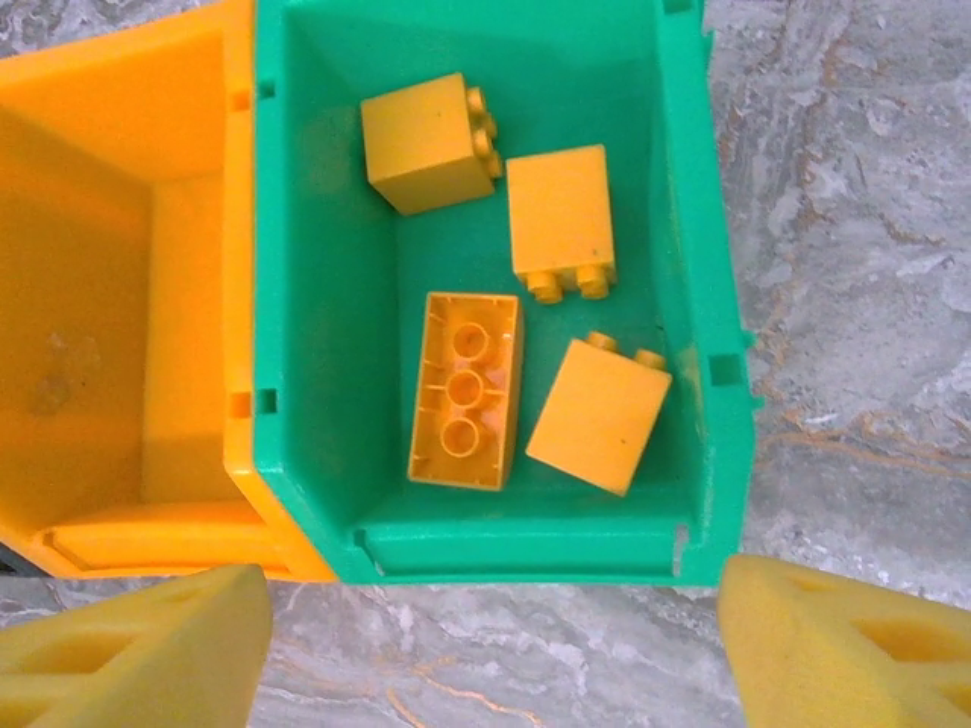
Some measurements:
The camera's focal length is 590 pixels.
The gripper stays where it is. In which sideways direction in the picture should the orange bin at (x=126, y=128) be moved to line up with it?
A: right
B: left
A
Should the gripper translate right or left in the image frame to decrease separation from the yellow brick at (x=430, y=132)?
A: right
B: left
B
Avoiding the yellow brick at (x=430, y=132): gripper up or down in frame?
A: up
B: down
B
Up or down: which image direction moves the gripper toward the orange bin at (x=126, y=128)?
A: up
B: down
A
